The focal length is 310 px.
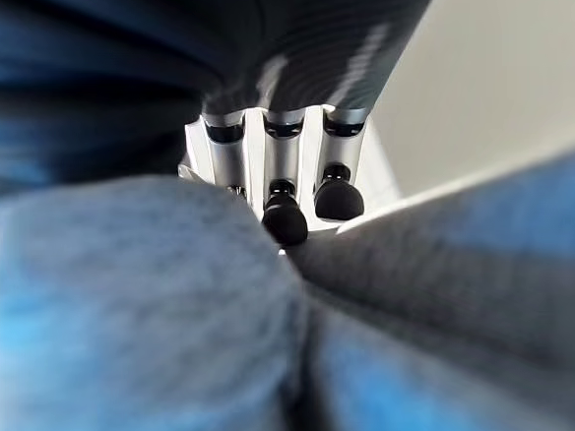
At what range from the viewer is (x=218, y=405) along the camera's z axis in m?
0.05

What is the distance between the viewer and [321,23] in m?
0.07

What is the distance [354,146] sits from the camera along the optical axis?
13.9 cm

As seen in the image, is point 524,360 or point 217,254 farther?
point 217,254

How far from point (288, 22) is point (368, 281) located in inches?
2.18

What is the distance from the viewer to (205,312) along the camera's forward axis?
59 millimetres

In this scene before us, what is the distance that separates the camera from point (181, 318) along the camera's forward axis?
5.7 cm

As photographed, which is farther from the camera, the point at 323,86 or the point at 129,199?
the point at 323,86

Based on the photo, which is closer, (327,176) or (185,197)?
(185,197)

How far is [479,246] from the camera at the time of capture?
5.4 centimetres

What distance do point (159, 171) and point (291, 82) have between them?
1.68 inches

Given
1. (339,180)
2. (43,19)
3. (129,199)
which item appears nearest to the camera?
(43,19)

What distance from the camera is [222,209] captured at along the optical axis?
7.1 cm

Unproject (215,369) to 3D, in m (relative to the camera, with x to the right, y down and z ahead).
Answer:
(-0.013, 0.027, 0.054)

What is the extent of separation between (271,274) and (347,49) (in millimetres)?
55

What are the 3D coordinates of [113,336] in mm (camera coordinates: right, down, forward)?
(-30, 21, 52)

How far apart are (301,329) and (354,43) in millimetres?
65

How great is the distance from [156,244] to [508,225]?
0.06m

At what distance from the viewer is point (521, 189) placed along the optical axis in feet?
0.16

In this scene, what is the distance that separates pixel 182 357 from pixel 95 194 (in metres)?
0.04

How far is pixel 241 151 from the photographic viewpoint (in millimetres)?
142

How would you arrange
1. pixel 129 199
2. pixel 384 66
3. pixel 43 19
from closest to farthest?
pixel 43 19 → pixel 129 199 → pixel 384 66

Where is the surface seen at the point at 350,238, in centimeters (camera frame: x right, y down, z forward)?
(1.5, 0.6, 7.7)
